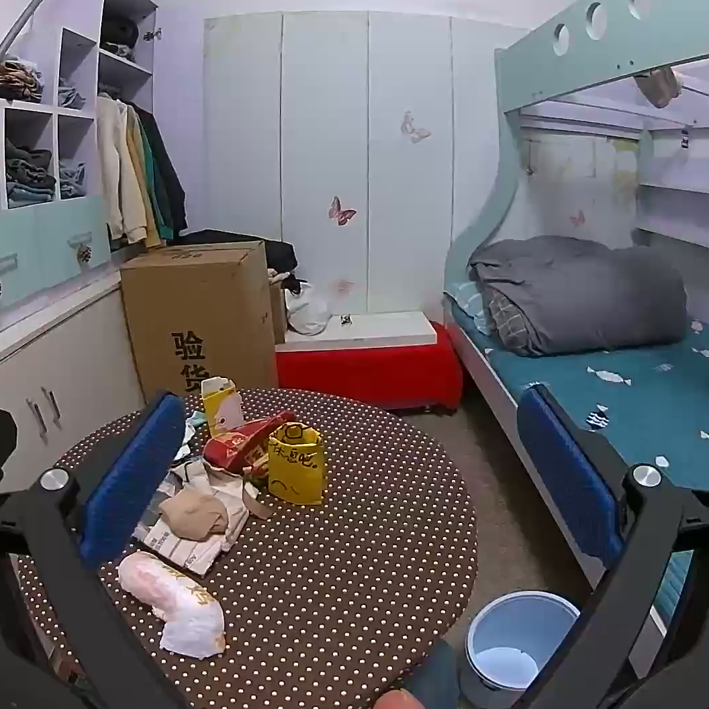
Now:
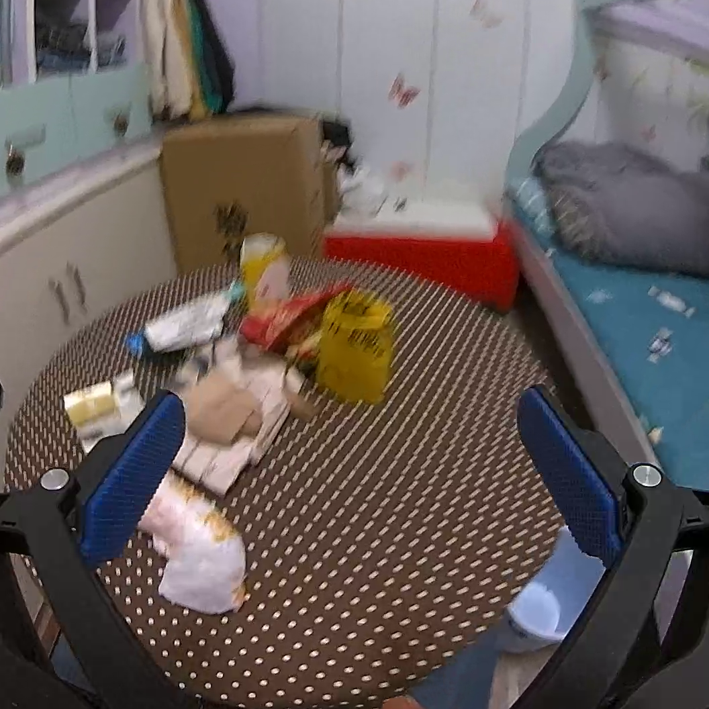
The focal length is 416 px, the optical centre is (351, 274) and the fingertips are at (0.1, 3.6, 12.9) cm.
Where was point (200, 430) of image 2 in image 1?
[180, 529]
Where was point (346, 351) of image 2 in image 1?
[288, 467]
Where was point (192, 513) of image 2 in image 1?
[181, 587]
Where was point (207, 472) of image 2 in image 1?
[189, 560]
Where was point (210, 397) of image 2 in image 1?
[186, 504]
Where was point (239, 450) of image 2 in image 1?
[212, 543]
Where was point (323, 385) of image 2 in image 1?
[273, 495]
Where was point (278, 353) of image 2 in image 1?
[236, 473]
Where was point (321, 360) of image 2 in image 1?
[270, 475]
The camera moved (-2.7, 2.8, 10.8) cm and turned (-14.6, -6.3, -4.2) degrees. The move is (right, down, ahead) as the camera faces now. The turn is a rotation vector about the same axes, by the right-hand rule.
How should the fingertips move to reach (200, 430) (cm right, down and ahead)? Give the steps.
Match in image 1: (180, 529)
Lens distortion: too large to triangulate
Estimated depth ≈ 29.6 cm
Right of the camera ≈ -12.0 cm
Down from the camera ≈ 12.3 cm
From the fingertips = (right, down, depth) - fingertips = (-12.0, 12.3, 29.6) - (0.1, 3.6, 12.9) = (-12.1, 8.7, 16.7) cm
Between the fingers? no
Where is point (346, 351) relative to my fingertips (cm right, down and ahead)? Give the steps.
Match in image 1: (288, 467)
Lens distortion: too large to triangulate
Estimated depth ≈ 34.4 cm
Right of the camera ≈ -0.5 cm
Down from the camera ≈ 6.5 cm
From the fingertips = (right, down, depth) - fingertips = (-0.5, 6.5, 34.4) - (0.1, 3.6, 12.9) = (-0.6, 2.9, 21.5) cm
Between the fingers? no
